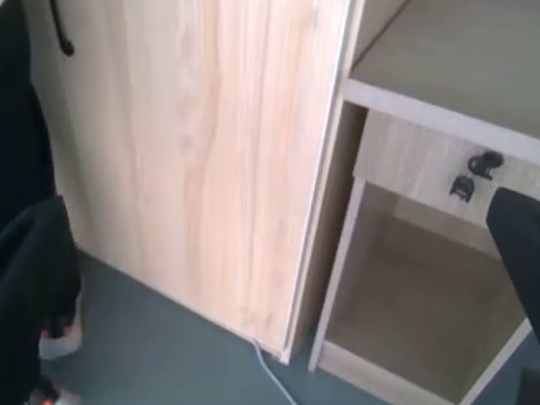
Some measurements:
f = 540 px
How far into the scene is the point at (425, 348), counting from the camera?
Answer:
1.039 metres
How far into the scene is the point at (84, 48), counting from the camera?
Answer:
0.784 metres
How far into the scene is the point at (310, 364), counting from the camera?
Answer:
1.086 metres
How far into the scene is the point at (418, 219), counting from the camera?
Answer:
1.198 metres
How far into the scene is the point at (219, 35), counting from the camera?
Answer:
0.666 metres
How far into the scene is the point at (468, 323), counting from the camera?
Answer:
1.077 metres
